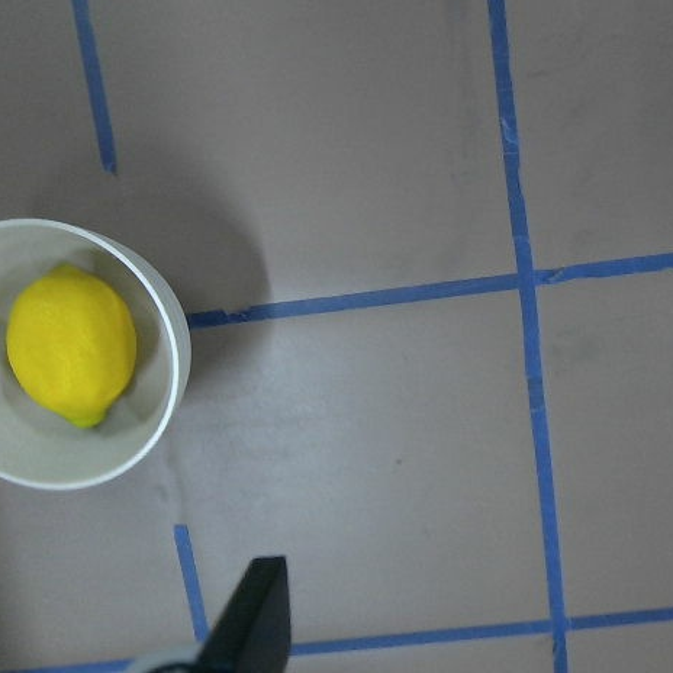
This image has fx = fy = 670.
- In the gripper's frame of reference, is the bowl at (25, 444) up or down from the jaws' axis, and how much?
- down 3.8 cm
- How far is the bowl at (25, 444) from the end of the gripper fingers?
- 35.6 cm
